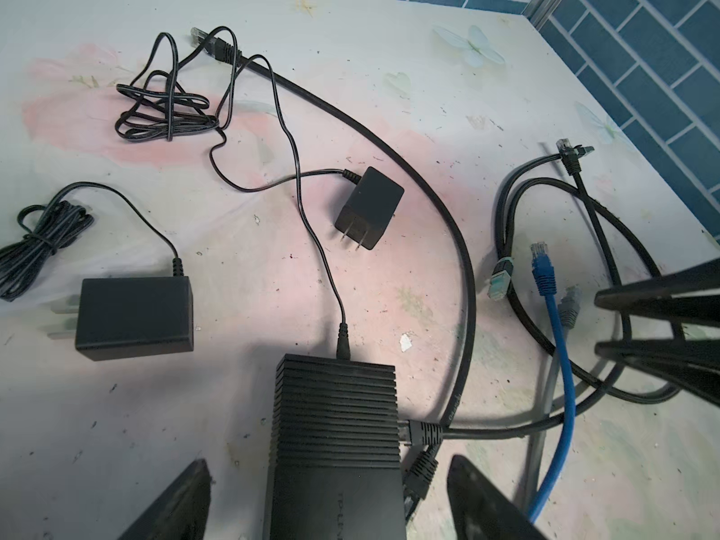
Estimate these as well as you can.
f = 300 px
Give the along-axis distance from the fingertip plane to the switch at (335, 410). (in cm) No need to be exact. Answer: About 6 cm
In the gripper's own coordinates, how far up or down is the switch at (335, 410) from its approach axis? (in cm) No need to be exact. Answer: 3 cm down
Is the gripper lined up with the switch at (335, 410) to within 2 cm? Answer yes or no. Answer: No
